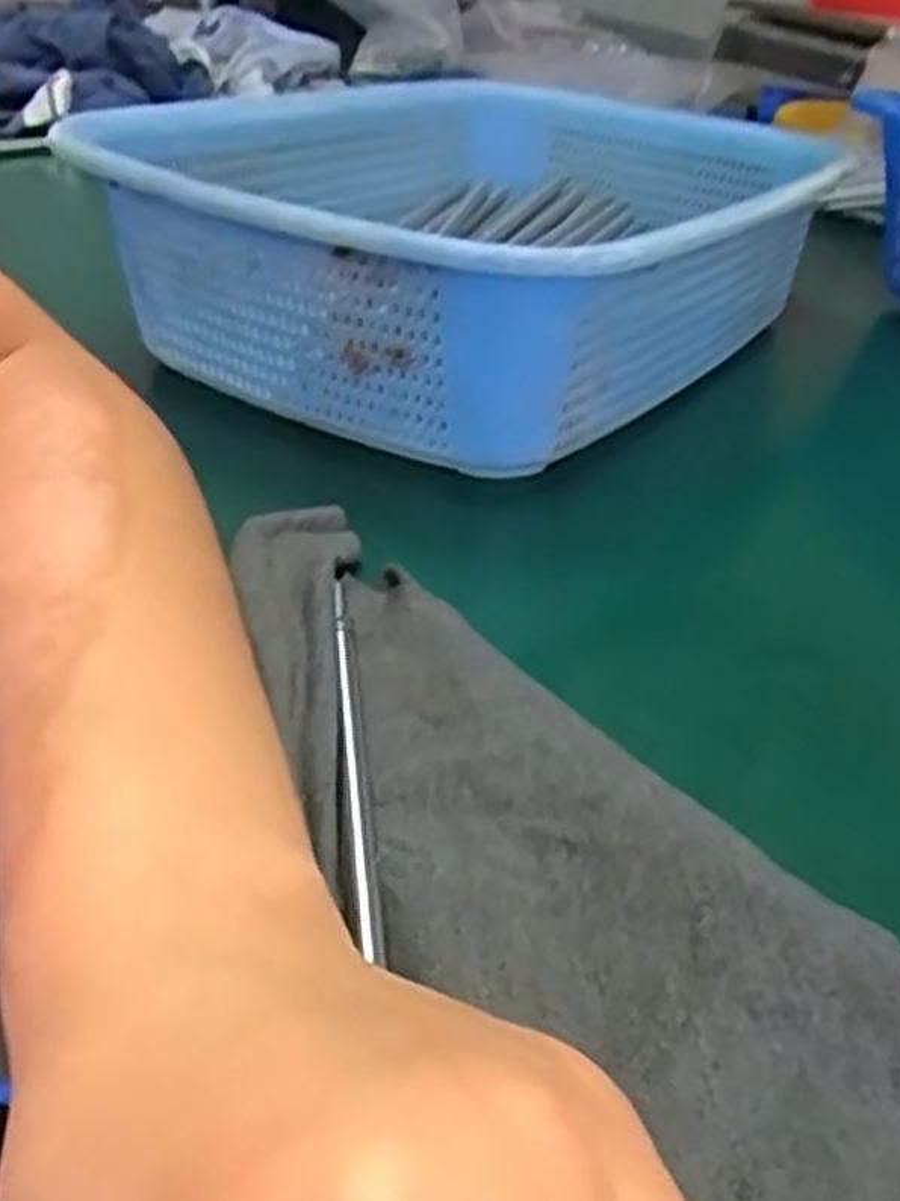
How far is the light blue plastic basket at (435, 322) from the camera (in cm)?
49.3
